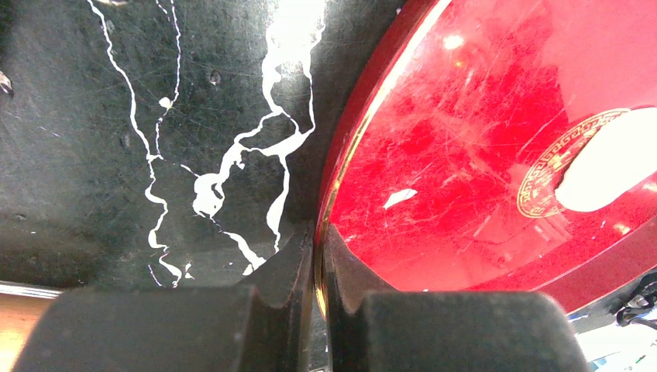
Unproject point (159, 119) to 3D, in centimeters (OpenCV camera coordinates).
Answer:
(-4.9, -2.1, 10.1)

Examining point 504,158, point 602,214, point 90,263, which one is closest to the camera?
point 90,263

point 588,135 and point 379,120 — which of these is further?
point 588,135

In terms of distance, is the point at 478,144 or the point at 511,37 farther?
the point at 478,144

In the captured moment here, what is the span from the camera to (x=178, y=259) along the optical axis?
13.9 cm

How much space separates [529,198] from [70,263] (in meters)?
0.214

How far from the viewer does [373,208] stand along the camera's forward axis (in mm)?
148

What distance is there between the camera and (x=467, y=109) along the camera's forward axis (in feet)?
0.417

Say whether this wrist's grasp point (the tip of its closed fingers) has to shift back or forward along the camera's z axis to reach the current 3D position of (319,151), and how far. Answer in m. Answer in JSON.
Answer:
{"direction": "back", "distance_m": 0.024}

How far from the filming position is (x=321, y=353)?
9.15 inches

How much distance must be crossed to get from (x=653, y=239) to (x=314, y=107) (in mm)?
281

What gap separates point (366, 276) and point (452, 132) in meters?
0.076

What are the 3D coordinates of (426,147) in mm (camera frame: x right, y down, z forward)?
(42, -17, 134)

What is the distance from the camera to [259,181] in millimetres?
126

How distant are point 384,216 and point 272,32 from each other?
0.093m

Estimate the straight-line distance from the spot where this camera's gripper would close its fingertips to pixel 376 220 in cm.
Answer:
2.8

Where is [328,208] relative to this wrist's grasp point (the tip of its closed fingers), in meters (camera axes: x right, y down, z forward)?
(0.004, -0.011, -0.026)

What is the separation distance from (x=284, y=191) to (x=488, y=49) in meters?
0.089

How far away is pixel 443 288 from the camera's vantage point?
0.698ft

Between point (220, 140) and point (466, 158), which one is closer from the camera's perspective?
point (220, 140)

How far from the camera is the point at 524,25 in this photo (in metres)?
0.111

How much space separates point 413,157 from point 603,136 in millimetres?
104

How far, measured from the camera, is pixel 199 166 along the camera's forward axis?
0.114 meters

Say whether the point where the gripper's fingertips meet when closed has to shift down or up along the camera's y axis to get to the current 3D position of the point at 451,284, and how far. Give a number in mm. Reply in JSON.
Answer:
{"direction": "down", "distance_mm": 43}

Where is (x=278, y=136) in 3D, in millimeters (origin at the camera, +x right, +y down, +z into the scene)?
(-15, -18, 116)

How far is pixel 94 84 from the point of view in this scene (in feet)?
0.293

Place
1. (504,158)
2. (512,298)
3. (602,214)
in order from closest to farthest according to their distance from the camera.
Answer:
(512,298), (504,158), (602,214)
